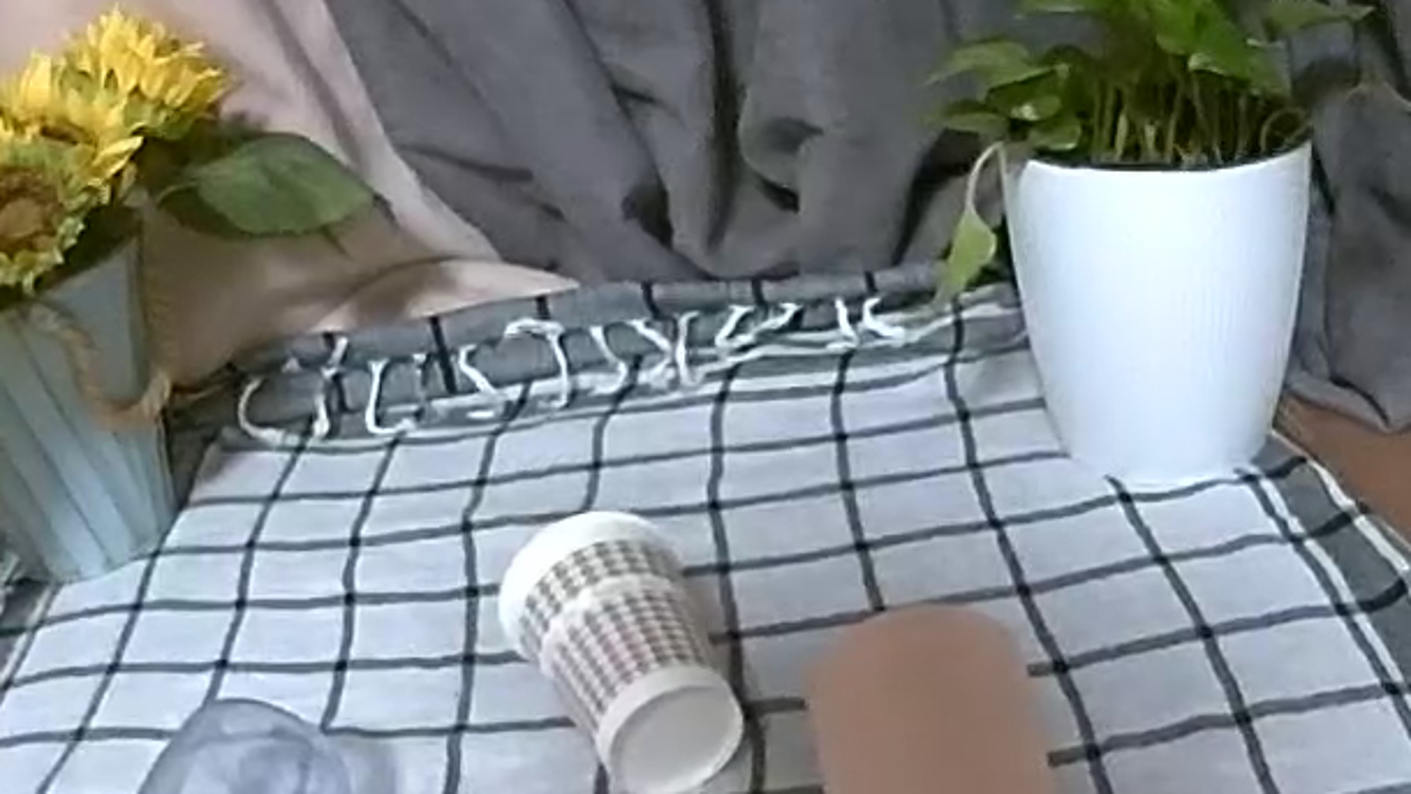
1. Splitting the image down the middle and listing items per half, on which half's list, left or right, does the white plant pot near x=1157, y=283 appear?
Right
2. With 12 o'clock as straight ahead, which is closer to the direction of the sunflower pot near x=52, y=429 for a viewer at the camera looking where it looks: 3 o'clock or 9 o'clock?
9 o'clock
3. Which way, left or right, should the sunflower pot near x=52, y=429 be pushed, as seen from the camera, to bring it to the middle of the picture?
Right
